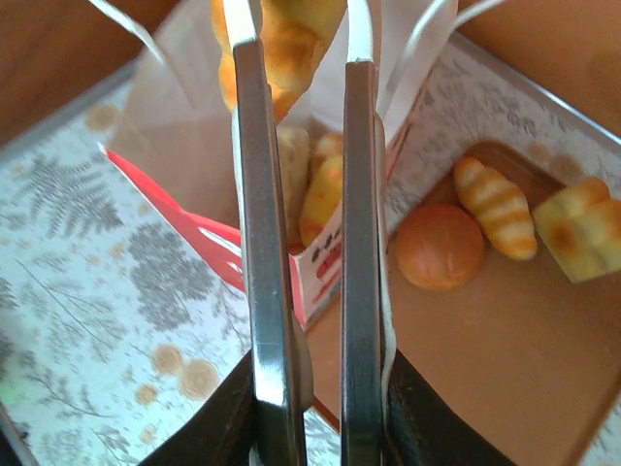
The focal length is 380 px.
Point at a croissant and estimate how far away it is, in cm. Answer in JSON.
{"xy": [495, 199], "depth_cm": 40.9}
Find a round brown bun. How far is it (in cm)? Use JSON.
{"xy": [441, 243], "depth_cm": 37.9}
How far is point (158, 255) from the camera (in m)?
0.433
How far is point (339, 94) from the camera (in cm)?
36.6
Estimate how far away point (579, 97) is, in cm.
50.2
